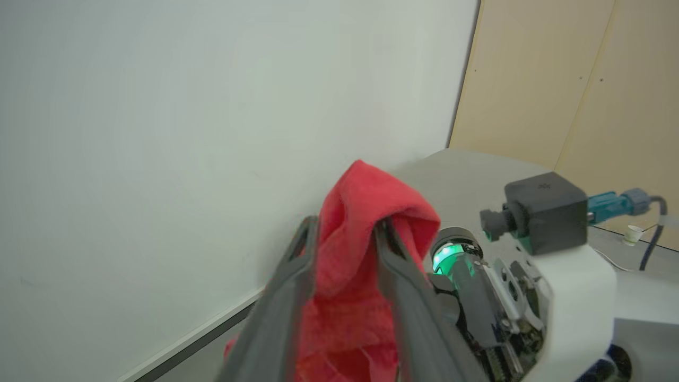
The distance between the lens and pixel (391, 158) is 105.4 centimetres.
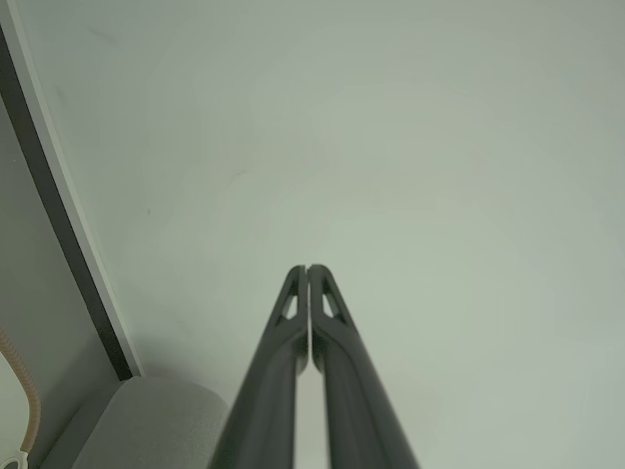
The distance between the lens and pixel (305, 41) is 48.2 centimetres.
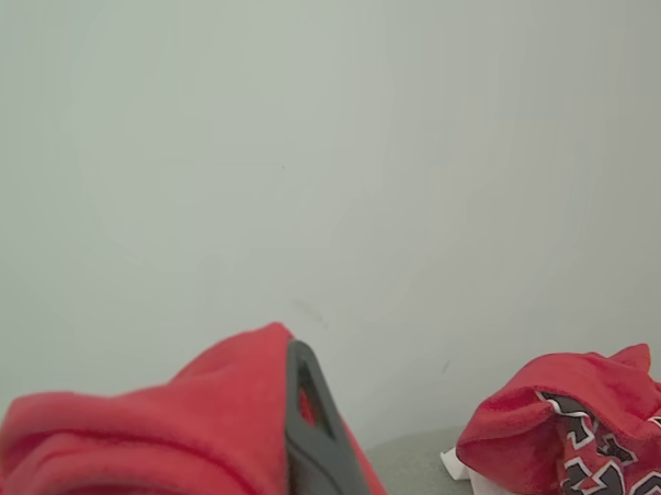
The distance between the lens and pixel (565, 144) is 60.9 centimetres.
